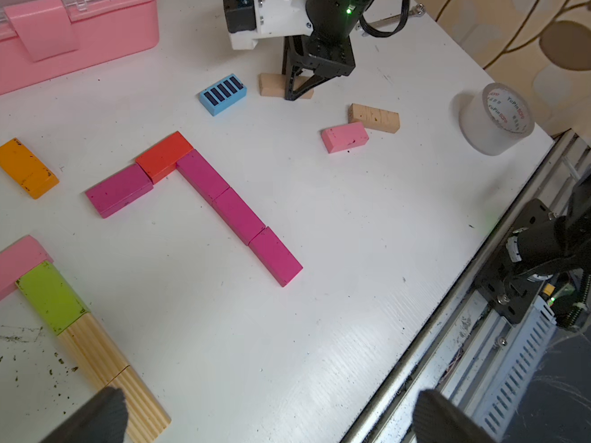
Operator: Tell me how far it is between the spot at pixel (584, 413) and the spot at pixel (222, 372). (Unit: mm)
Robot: 433 mm
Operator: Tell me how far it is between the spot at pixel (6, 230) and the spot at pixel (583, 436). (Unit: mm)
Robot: 658 mm
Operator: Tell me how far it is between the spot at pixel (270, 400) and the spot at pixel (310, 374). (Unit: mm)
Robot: 47 mm
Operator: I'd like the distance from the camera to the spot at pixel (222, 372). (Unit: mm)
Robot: 279 mm
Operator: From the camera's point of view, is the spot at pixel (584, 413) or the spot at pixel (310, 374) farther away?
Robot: the spot at pixel (584, 413)
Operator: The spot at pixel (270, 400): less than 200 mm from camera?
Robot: no
